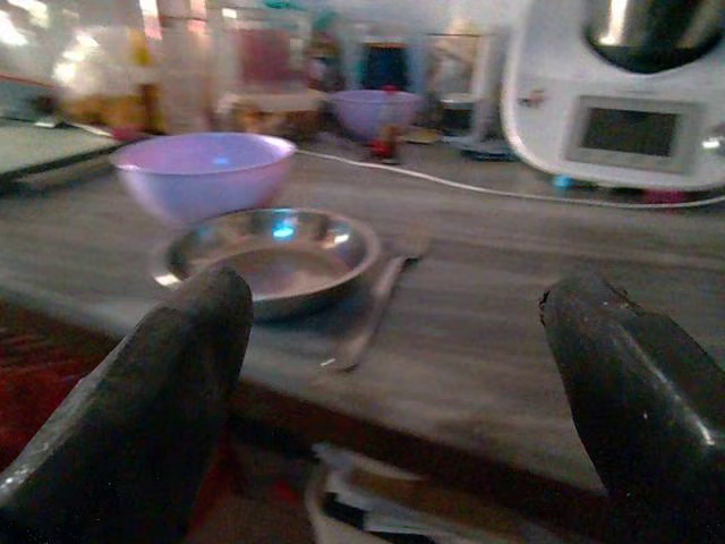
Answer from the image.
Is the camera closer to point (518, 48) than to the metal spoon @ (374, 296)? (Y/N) N.
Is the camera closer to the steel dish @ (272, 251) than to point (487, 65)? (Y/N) Y.
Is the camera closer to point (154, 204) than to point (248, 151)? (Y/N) Y.
